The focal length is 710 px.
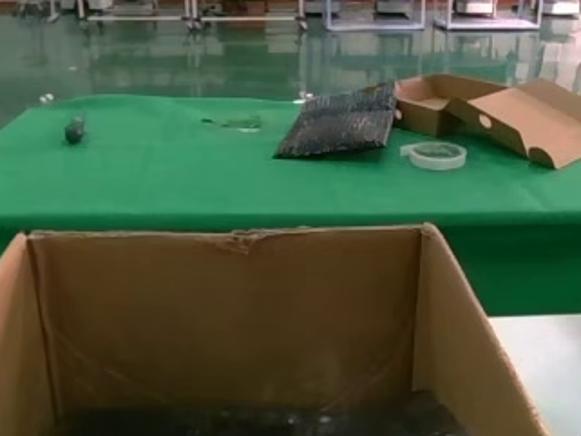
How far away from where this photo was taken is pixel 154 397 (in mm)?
458

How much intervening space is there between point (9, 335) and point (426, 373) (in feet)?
0.767

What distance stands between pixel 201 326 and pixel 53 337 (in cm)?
9.1

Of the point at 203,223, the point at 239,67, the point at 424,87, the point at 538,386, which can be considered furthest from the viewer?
the point at 239,67

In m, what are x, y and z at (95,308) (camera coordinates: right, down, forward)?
(-0.117, 0.054, 0.434)

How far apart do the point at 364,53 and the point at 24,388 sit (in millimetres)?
5910

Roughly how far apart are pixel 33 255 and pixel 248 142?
786 mm

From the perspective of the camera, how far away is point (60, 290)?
0.429m

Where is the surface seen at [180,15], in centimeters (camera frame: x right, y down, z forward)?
(-114.4, -210.8, 726.2)

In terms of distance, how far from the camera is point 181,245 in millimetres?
419

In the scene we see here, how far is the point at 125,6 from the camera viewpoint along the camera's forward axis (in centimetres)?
723.9

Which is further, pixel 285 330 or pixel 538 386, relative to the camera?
pixel 538 386

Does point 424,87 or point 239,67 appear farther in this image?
point 239,67

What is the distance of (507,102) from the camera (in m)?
1.213

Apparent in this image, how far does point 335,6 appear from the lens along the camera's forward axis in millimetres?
7339

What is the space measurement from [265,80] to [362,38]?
179.9 cm

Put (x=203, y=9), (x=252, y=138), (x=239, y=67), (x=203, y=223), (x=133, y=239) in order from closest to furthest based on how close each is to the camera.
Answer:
1. (x=133, y=239)
2. (x=203, y=223)
3. (x=252, y=138)
4. (x=239, y=67)
5. (x=203, y=9)

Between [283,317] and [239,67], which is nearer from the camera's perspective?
[283,317]

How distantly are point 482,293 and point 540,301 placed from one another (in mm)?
81

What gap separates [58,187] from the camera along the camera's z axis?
3.240ft

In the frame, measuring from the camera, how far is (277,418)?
44.0 centimetres

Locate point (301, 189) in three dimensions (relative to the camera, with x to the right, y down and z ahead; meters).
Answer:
(0.015, -0.041, 0.979)

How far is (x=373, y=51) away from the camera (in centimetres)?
613.8
